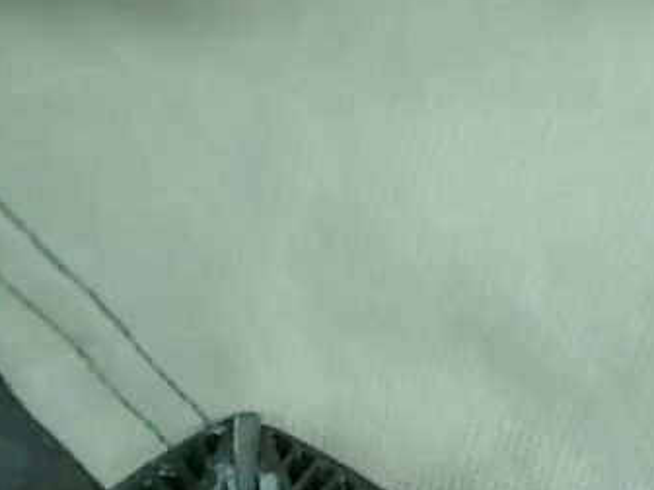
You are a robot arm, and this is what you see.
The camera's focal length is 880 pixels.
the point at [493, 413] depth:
145 millimetres
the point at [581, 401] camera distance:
146 millimetres
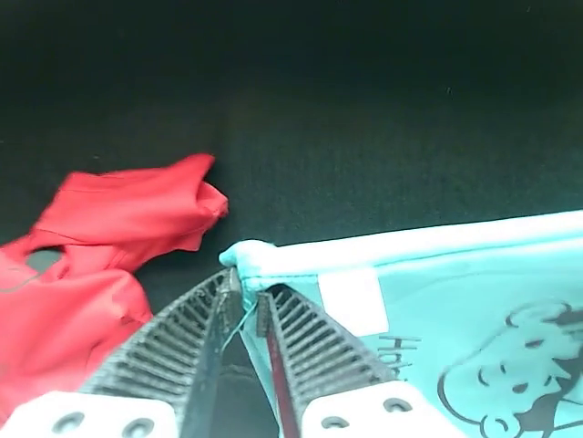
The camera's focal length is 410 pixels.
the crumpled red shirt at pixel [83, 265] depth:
242 millimetres
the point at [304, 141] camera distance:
275 millimetres
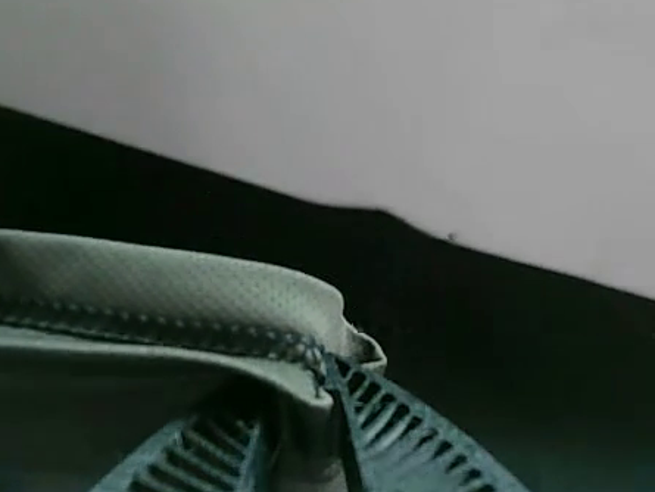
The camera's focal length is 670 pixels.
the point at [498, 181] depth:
438 millimetres
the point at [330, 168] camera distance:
430 millimetres
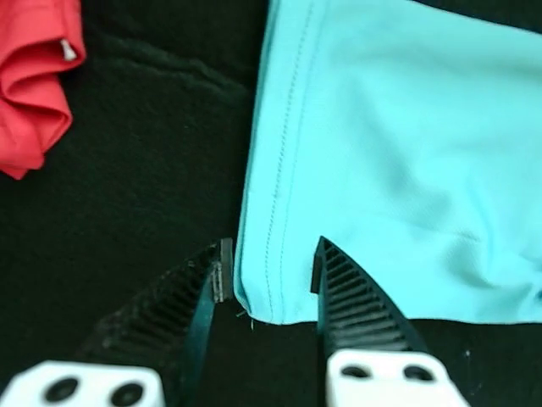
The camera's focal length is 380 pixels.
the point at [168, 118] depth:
165 millimetres
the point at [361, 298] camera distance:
92 millimetres
